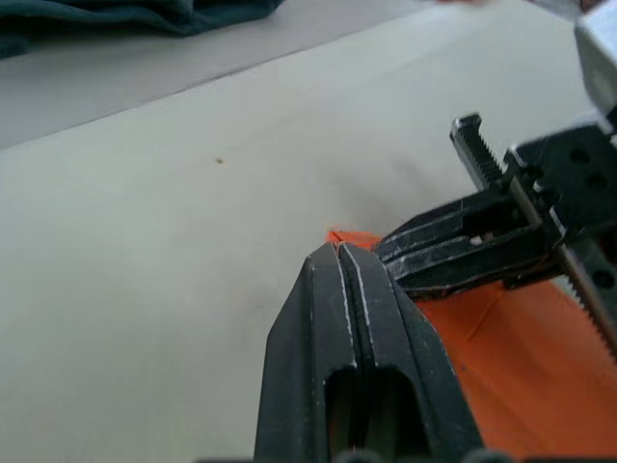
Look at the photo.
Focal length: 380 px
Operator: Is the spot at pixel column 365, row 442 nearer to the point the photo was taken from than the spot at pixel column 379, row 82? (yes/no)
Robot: yes
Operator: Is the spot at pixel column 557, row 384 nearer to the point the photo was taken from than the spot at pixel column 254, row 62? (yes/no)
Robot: yes
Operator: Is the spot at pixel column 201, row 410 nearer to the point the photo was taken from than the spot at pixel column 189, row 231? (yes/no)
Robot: yes
